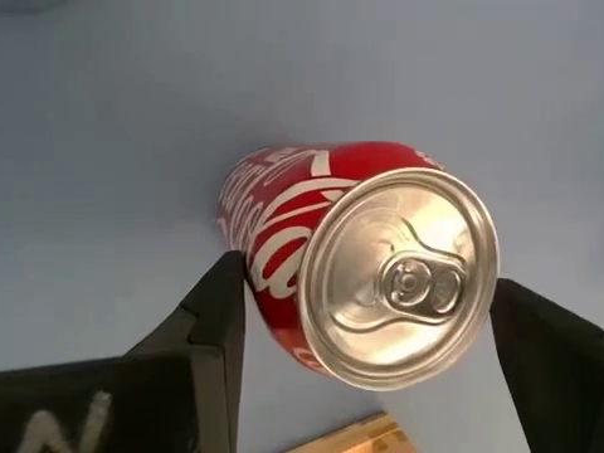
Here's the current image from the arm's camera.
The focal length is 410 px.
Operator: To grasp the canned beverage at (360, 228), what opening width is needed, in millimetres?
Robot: ~61 mm
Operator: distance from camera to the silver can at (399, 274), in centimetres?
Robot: ~9.3 cm
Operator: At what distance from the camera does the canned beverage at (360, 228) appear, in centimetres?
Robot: ~9.0 cm
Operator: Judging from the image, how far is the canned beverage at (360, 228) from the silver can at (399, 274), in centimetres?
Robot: ~1.4 cm
